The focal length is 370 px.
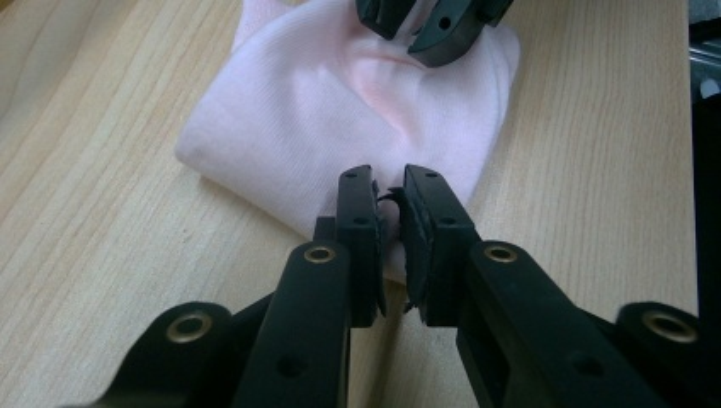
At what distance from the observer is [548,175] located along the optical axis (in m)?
0.13

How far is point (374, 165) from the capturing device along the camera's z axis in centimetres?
10.3

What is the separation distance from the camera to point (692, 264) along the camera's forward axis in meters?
0.12

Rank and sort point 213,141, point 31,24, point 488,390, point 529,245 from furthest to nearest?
point 31,24, point 529,245, point 213,141, point 488,390

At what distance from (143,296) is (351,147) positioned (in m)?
0.07

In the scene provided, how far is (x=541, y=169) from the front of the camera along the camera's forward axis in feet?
0.41

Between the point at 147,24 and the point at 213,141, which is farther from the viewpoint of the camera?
the point at 147,24

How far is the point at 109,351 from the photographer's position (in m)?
0.10

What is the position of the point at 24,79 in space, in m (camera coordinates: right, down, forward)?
(-0.121, -0.045, 0.132)

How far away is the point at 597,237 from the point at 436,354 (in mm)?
65

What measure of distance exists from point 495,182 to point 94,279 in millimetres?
128

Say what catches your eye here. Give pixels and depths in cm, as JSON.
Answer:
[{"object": "cloth", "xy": [332, 109], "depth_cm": 10.3}]

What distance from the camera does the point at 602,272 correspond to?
0.11 meters

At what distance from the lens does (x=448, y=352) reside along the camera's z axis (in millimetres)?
103

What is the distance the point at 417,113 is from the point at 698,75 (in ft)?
4.18

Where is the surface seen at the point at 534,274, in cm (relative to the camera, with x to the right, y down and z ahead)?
(3.0, 1.2, 6.4)

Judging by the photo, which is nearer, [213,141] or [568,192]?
[213,141]

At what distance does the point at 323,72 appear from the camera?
10.5 cm
